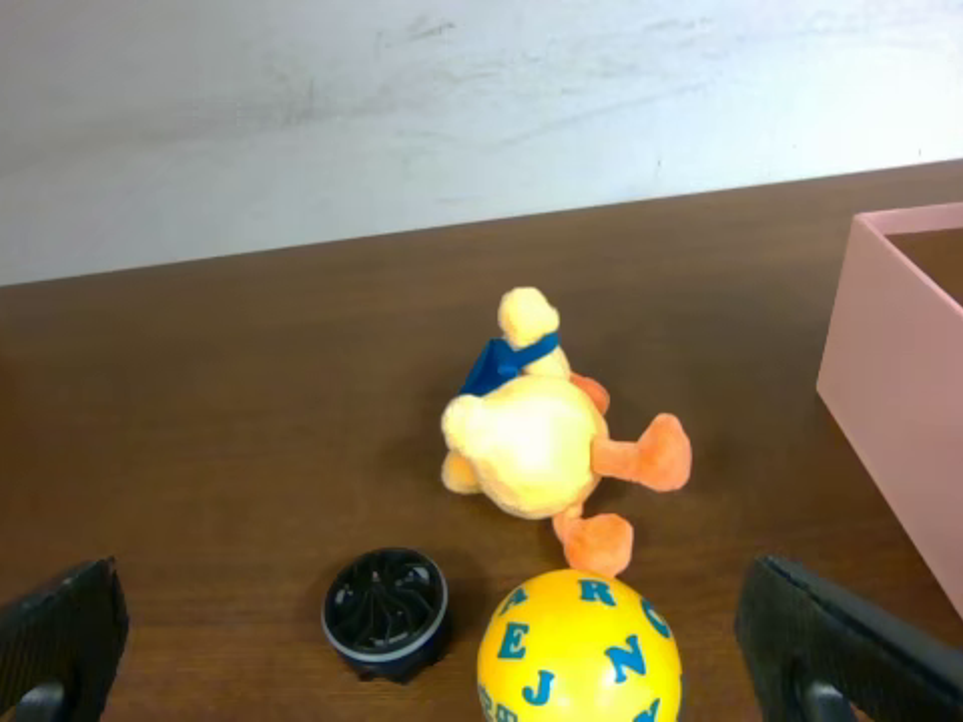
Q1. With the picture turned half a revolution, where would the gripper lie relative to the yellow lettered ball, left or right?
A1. Right.

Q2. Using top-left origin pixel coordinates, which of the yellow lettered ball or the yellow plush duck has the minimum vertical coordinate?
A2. The yellow plush duck.

